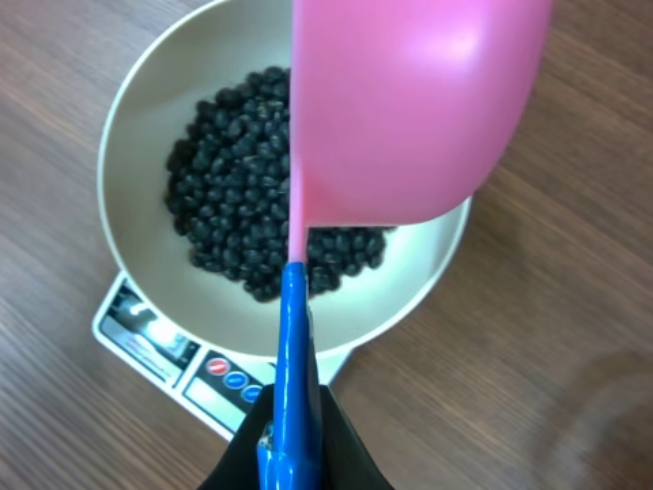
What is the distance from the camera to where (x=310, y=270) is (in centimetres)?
24.7

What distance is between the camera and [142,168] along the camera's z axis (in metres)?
0.223

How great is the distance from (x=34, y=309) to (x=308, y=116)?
12.25 inches

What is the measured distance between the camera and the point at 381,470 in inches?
11.26

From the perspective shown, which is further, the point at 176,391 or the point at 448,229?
the point at 176,391

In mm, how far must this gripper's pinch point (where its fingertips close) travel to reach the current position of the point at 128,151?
170

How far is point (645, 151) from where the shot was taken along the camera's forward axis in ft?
0.917

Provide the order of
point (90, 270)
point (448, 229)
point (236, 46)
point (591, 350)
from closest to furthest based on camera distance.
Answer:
point (448, 229) < point (236, 46) < point (591, 350) < point (90, 270)

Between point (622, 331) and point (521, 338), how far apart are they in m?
0.058

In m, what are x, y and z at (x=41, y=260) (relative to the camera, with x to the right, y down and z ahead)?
(-0.210, 0.012, 0.310)

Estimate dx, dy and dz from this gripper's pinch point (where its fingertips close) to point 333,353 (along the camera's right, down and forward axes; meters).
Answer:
(0.009, 0.011, 0.093)

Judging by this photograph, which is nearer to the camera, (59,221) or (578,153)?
(578,153)

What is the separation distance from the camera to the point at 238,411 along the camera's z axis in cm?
27.6

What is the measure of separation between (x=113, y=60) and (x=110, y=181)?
0.158 metres

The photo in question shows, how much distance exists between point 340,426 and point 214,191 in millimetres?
189

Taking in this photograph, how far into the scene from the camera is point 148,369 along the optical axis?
0.930 feet

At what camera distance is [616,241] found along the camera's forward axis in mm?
279

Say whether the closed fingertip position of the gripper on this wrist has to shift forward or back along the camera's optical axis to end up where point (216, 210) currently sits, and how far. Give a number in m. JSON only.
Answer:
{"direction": "forward", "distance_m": 0.148}

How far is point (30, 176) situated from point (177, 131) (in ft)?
0.508

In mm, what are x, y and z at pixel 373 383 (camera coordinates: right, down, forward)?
(30, 89, 288)

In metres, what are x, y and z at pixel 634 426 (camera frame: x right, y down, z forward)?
(0.185, 0.109, 0.275)

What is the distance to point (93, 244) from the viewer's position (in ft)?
1.005

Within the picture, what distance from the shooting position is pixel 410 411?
0.937ft

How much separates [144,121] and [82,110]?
131mm

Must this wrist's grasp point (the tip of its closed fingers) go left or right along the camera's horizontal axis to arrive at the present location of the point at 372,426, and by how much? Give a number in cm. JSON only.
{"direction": "right", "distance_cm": 3.5}

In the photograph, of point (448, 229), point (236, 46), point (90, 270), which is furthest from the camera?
point (90, 270)

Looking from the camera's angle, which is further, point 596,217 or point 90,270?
point 90,270
